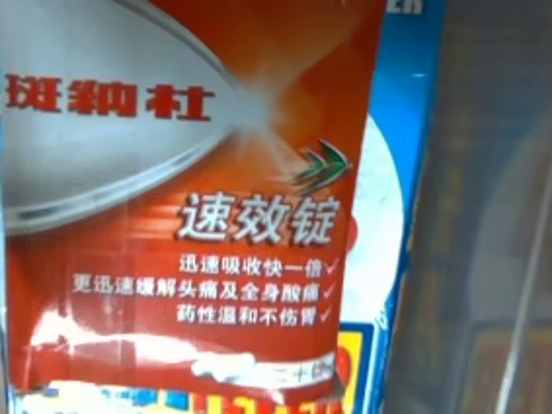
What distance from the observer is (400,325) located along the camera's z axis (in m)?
0.209

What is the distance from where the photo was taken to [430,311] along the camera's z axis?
210 mm

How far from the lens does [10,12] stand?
0.108 m

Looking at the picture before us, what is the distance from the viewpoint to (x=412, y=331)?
8.30 inches

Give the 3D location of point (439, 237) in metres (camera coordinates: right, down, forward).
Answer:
(0.050, 0.010, 0.202)

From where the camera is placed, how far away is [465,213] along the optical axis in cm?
20.1

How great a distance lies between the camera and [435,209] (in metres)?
0.199

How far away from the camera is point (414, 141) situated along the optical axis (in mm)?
149

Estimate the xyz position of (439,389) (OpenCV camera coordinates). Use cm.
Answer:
(5.5, 6.3, 22.0)

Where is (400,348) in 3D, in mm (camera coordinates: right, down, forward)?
(40, 47, 212)

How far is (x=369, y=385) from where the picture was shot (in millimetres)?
167

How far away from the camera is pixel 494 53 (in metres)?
0.187
